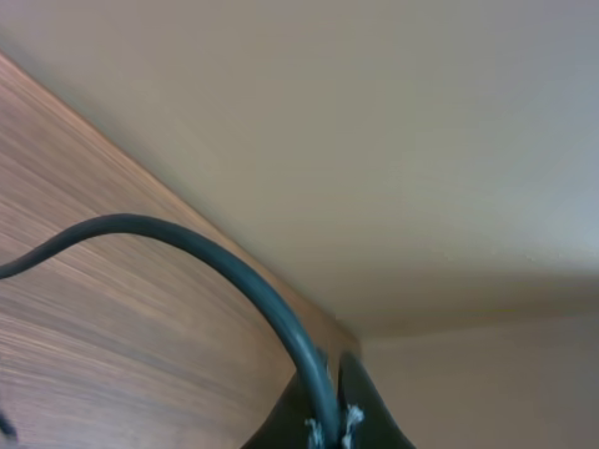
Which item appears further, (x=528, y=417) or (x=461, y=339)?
(x=461, y=339)

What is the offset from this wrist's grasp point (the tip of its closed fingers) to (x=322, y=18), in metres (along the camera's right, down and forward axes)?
(0.014, -0.226, 0.280)

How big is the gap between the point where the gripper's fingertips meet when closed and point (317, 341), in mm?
778

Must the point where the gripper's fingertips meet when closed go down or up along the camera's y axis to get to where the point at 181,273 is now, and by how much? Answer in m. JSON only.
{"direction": "down", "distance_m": 0.033}

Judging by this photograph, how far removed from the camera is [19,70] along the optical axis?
1.449 ft

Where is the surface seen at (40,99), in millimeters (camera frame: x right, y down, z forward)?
(-274, -133, 454)

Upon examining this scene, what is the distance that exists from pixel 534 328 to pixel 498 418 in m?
0.21

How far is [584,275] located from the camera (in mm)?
710

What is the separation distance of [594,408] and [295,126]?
0.78 metres

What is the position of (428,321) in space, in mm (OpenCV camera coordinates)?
(300, 225, 916)

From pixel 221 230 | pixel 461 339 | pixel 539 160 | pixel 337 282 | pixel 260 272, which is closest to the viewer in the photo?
pixel 539 160

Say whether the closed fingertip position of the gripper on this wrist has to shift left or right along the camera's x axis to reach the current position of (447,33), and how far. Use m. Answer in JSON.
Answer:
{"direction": "right", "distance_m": 0.132}

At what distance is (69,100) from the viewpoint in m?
0.49

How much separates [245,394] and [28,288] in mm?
340

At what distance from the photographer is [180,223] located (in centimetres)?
58.7

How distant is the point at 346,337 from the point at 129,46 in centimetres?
76.3

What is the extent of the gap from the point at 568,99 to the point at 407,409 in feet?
2.44

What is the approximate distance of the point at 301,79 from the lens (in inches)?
17.00

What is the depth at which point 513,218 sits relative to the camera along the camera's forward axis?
1.950ft

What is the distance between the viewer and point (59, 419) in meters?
0.39

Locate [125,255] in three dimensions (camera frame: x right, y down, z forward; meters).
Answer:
(-0.205, 0.036, 0.498)

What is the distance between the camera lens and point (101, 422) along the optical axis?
42.3cm

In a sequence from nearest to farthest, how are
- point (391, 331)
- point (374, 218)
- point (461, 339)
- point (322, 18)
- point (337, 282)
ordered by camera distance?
point (322, 18) → point (374, 218) → point (337, 282) → point (461, 339) → point (391, 331)

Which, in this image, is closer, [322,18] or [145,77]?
[322,18]

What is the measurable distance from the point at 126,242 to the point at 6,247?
12.8 cm

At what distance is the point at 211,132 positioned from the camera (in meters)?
0.51
